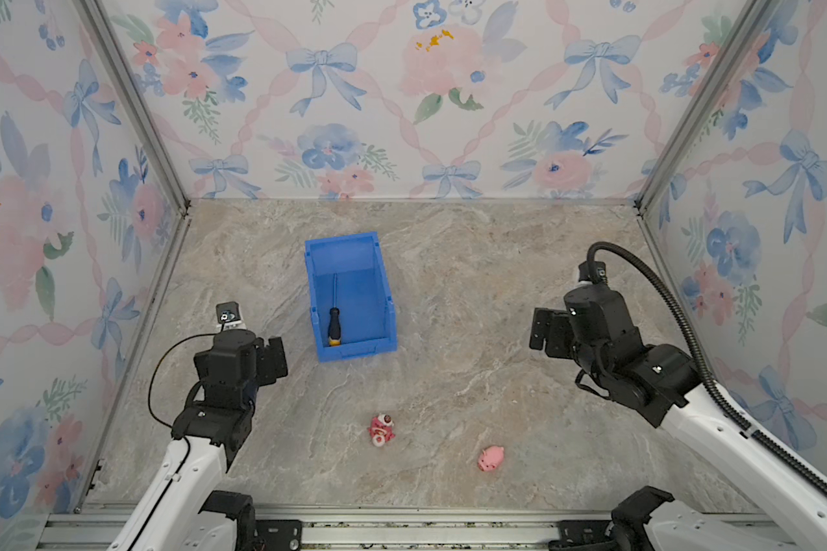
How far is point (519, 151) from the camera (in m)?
1.15
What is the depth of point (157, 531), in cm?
47.0
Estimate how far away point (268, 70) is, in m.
0.99
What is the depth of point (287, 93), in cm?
102.7
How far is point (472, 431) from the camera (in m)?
0.87
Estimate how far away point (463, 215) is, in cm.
119.8
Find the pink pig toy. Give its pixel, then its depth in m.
(491, 459), 0.823 m
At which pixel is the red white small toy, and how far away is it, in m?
(381, 431), 0.829 m
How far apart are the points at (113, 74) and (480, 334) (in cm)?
89.2
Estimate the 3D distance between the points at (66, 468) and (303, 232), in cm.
64.3
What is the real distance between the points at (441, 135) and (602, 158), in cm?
39.9
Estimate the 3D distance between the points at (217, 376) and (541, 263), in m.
0.76
